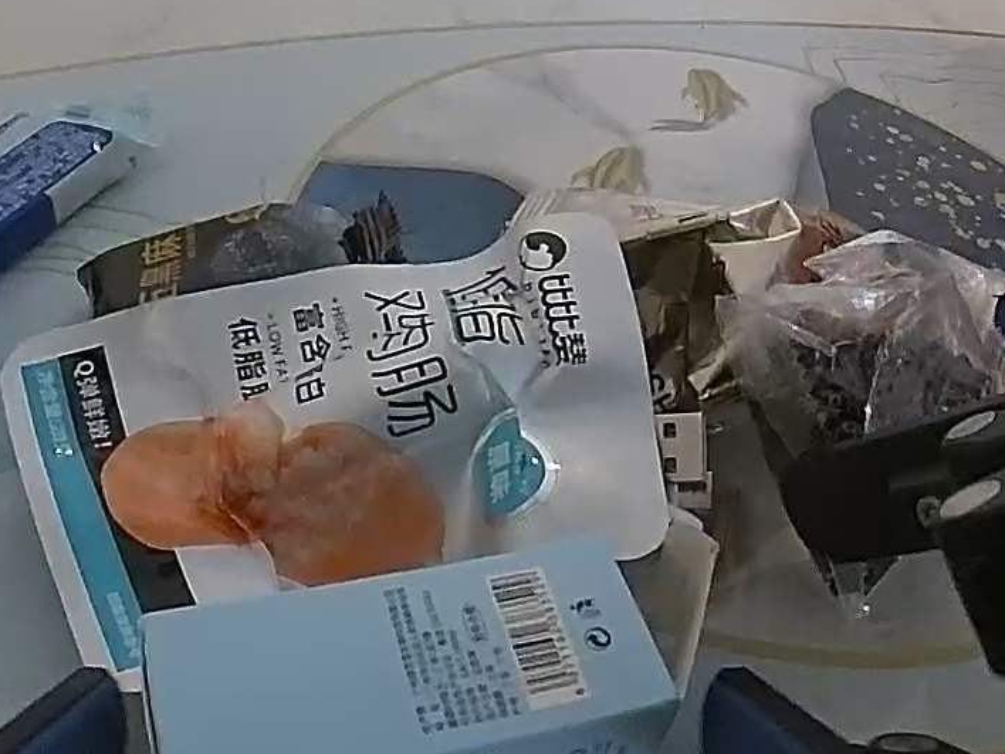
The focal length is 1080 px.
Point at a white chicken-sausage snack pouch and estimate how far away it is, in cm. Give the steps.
Pixel: (349, 422)
Edges: (36, 523), (645, 363)
Size in pixels = sqrt((645 - 36)^2 + (523 - 363)^2) = 630 px
Actual size: about 10.6 cm
Distance = focal length * actual size / size in pixels = 1080 * 10.6 / 630 = 18.2 cm
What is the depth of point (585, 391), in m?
0.180
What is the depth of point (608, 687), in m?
0.134
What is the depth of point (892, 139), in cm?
33.2
